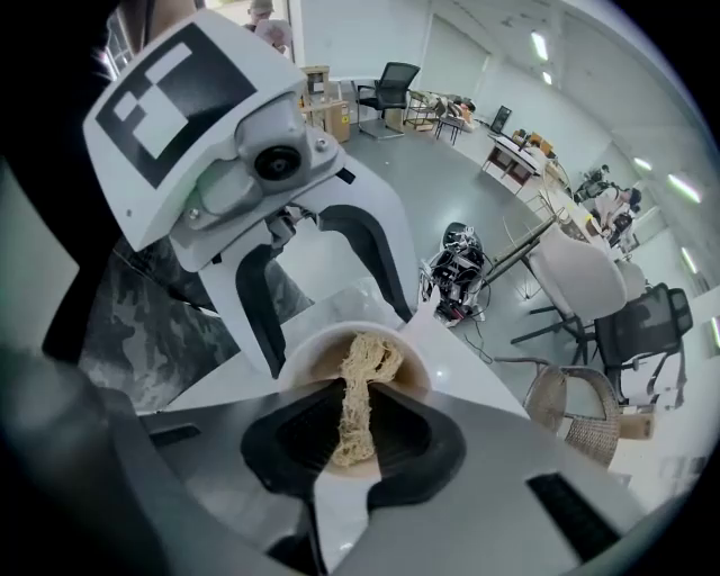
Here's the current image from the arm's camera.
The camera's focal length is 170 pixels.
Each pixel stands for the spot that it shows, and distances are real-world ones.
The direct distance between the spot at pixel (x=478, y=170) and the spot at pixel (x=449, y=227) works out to one hundred fifty-two centimetres.
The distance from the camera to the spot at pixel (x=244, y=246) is nine centimetres.
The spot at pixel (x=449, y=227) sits one hundred two centimetres from the camera.
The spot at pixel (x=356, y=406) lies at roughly eight centimetres from the camera.
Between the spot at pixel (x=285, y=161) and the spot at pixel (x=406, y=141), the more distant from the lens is the spot at pixel (x=406, y=141).
